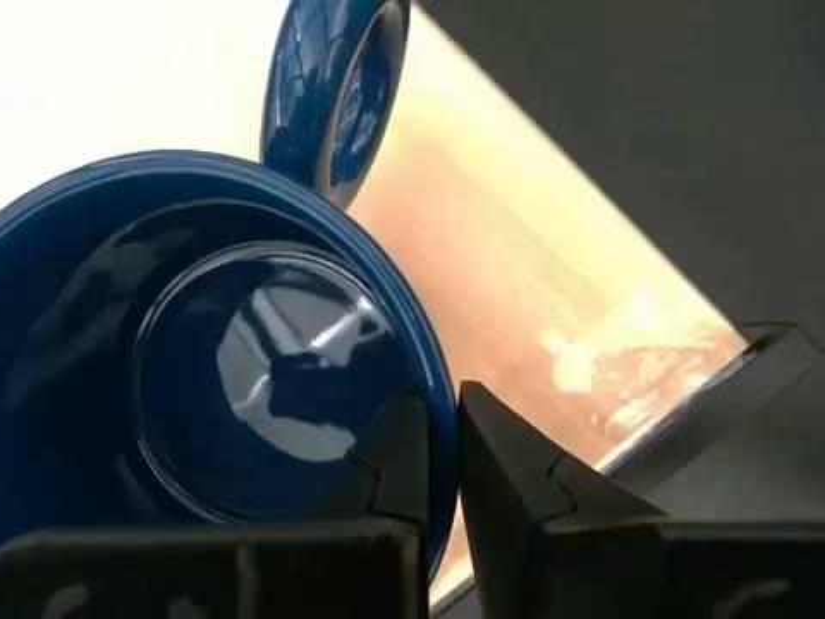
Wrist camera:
Compared with the spot now at the image centre, does the mug slip out of the picture later or earlier when the camera turns right?
1) later
2) earlier
2
If the mug were pushed sideways toward the image's nearest edge, would it go left or right?
1) left
2) right
1
